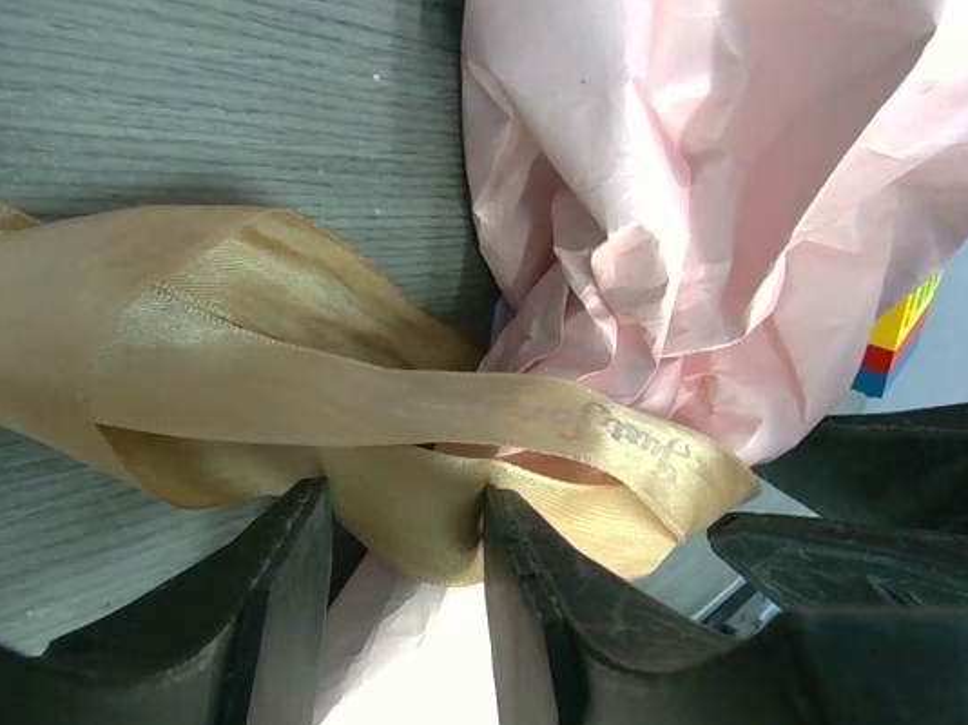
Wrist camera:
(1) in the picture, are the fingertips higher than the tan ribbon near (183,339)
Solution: No.
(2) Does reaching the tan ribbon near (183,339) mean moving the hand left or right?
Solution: Easy: left.
